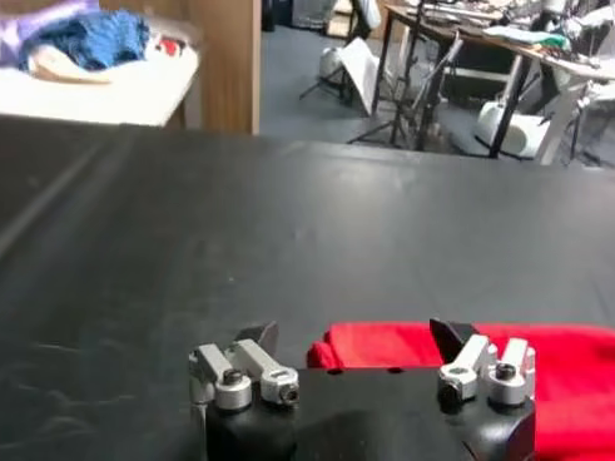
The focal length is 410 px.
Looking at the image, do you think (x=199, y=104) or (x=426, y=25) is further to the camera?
(x=426, y=25)

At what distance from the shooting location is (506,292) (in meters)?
0.360

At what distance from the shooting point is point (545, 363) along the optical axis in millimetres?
278

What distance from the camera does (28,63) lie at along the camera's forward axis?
26.73 inches

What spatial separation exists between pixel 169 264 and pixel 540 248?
0.370 metres

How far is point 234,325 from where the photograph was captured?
0.299 meters

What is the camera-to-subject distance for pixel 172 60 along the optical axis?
82.7cm

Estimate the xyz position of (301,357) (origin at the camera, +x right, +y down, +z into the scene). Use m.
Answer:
(-0.004, 0.087, 0.282)

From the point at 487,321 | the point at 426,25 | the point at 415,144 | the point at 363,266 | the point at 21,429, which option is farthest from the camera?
the point at 415,144

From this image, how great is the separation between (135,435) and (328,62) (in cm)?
387.3

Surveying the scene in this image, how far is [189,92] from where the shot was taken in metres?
1.068

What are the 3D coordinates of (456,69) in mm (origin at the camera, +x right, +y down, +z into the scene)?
(1394, -1501, 3737)

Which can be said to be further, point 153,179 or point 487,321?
point 153,179

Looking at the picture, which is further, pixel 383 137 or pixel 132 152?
pixel 383 137

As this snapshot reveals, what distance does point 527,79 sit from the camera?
112.42 inches

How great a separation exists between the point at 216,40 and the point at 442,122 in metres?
2.577

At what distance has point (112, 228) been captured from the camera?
37.8cm

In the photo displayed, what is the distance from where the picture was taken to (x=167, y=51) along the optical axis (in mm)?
837

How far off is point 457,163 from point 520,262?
0.220m

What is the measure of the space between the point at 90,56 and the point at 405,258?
62.6cm

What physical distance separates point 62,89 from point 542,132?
2815 mm

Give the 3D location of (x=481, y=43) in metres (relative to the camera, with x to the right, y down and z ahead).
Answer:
(0.818, -0.878, 1.866)

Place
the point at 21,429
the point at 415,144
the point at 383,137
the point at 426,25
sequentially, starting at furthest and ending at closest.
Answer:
the point at 383,137, the point at 415,144, the point at 426,25, the point at 21,429
